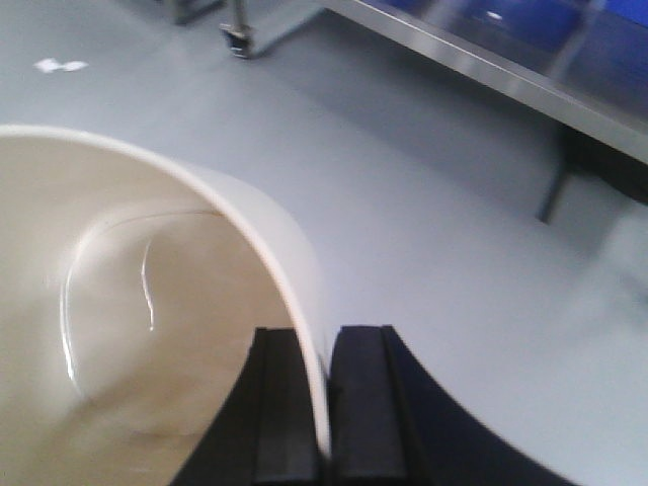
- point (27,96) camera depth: 153.3 cm.
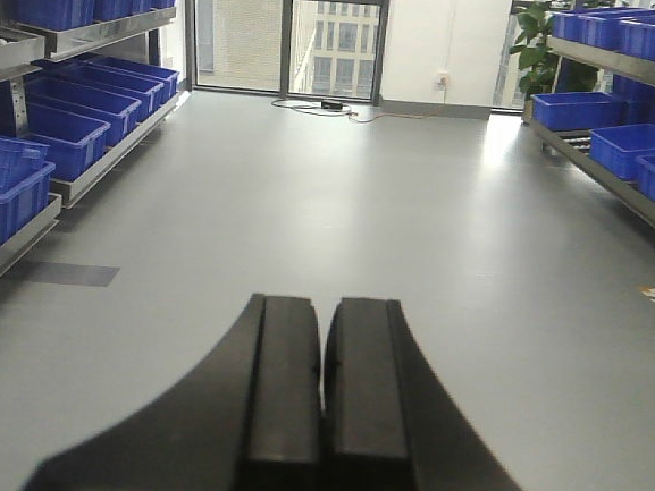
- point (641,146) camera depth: 298.2 cm.
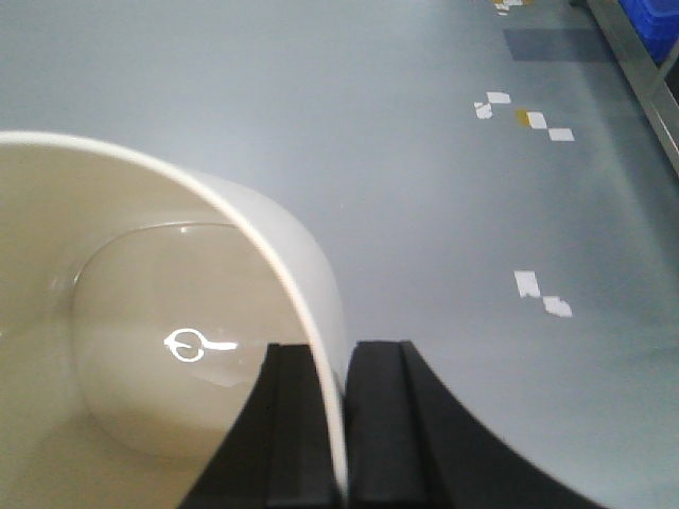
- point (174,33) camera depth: 128.1 cm.
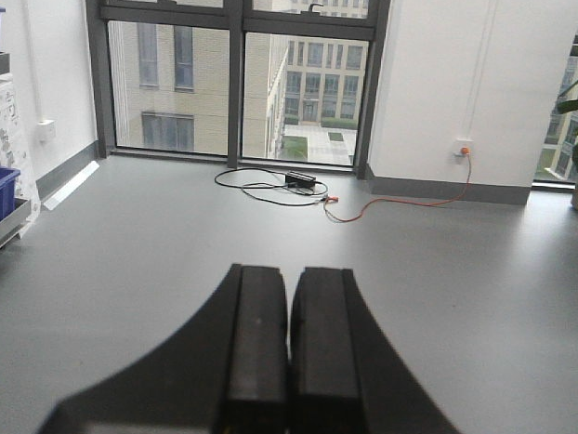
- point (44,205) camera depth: 212.1 cm.
